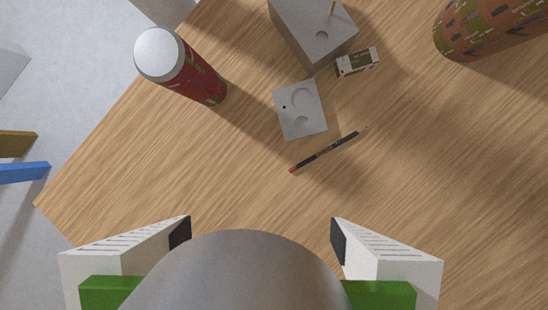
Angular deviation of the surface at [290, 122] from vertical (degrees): 90
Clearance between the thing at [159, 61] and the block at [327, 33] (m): 0.110
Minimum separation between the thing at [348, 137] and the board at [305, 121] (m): 0.021
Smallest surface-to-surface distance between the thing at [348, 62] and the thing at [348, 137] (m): 0.080
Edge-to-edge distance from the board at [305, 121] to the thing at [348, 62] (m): 0.034
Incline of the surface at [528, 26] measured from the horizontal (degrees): 88
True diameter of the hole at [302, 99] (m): 0.033
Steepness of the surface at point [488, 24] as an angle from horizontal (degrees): 87
